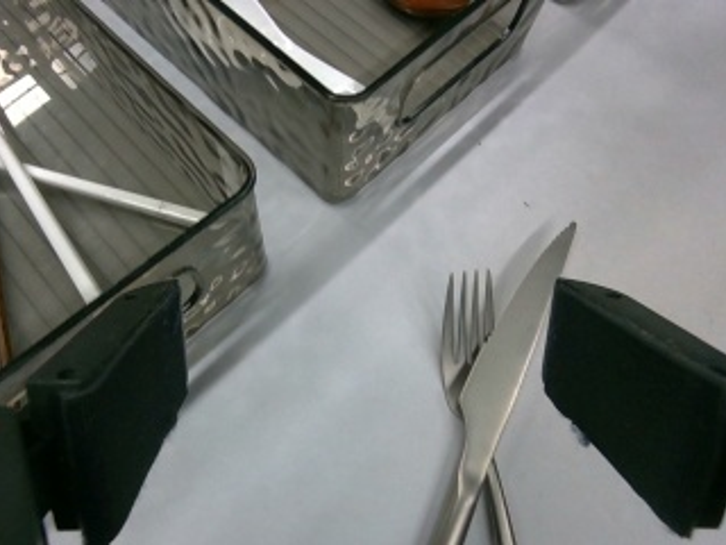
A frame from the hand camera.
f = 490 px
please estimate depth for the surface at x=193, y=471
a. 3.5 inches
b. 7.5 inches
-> b
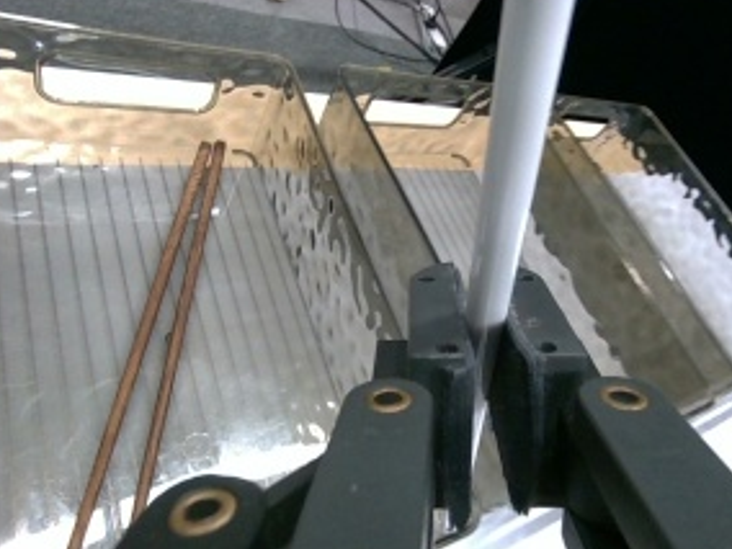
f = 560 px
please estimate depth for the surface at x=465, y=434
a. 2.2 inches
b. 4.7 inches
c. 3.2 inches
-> c
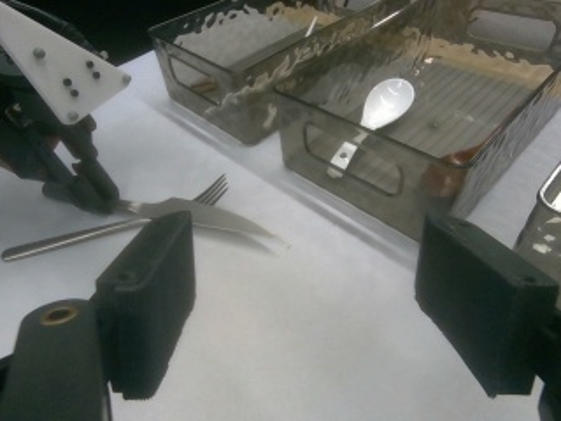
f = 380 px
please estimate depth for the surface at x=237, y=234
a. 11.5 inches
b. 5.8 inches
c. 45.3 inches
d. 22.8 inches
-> a
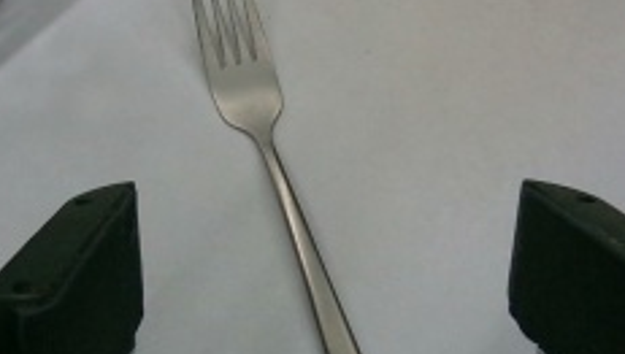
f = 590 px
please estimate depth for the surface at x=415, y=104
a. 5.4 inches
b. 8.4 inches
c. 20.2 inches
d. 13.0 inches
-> b
